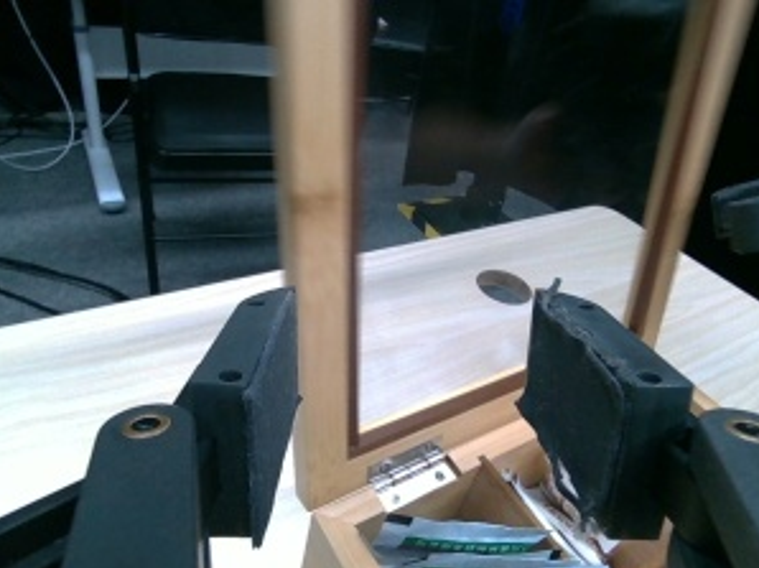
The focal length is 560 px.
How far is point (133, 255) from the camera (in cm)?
145.3
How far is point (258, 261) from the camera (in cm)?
153.5
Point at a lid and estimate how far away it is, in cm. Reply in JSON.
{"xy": [426, 317], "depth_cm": 22.5}
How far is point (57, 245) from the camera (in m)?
1.436
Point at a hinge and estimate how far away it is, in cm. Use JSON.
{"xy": [416, 472], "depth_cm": 23.4}
